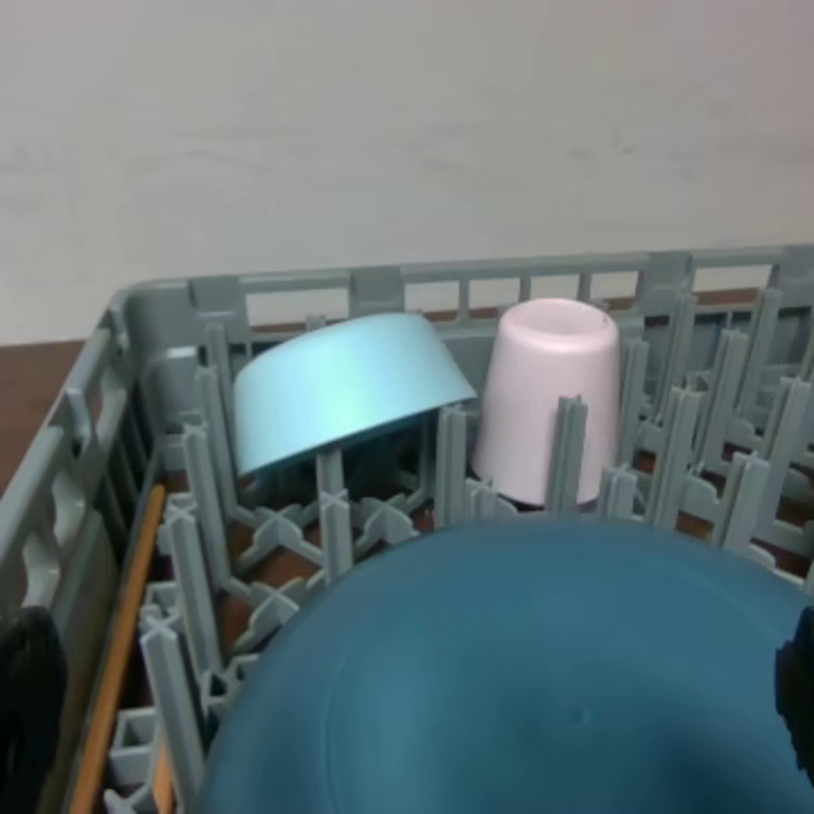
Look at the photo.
the small light-blue bowl @ (x=365, y=371) side relative to gripper (left/right)	Left.
the small light-blue bowl @ (x=365, y=371) offset from the jaw tips along pointing direction	21.1cm.
